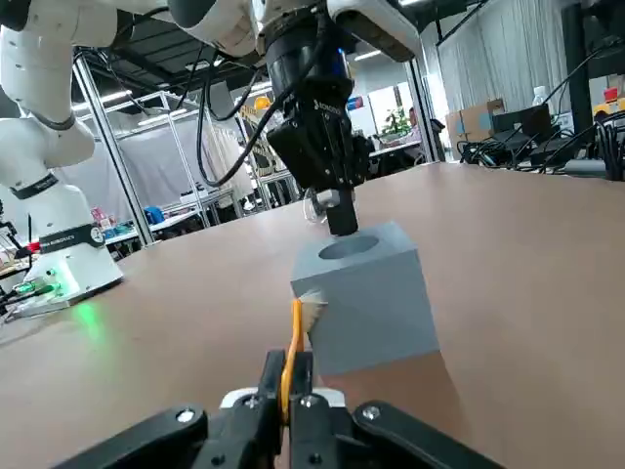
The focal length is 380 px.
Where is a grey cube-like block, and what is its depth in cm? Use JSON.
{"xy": [376, 321], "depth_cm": 26.3}
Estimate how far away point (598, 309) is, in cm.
26.4
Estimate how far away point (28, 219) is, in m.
0.785
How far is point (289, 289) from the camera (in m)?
0.498
